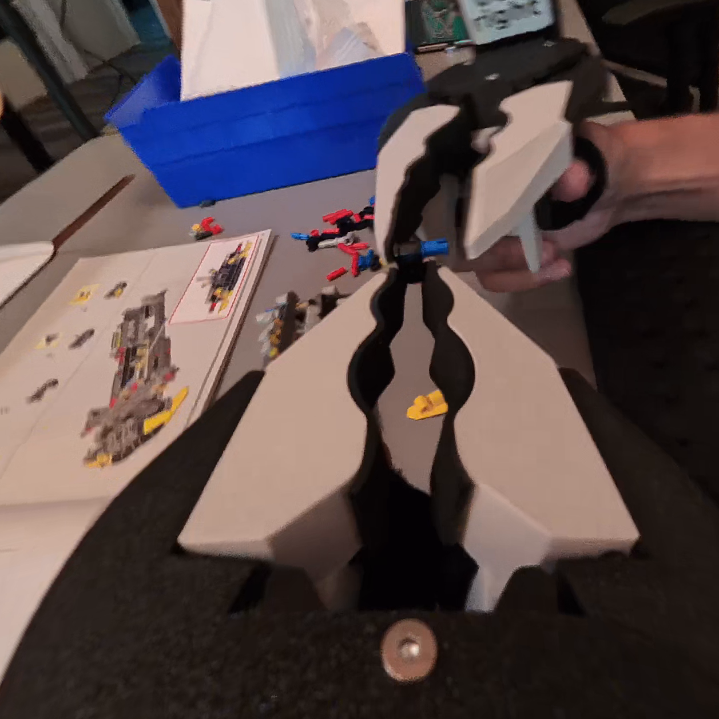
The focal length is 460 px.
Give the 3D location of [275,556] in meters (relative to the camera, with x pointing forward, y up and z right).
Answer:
(0.067, -0.027, -0.010)

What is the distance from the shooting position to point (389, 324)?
11.7cm

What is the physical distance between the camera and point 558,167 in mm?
145

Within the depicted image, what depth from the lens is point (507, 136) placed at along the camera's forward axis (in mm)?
147

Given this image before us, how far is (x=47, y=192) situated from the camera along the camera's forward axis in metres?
0.628

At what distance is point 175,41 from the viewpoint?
151.18 inches

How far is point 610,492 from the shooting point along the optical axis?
6.8cm

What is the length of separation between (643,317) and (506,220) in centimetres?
15.3

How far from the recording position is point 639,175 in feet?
0.761

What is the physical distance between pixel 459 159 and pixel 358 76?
0.854ft

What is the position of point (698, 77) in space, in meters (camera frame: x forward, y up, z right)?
(0.841, 0.595, 0.717)

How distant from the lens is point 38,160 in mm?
2213

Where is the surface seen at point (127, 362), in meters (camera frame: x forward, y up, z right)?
(0.349, 0.001, -0.157)

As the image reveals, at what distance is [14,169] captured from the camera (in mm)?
3004
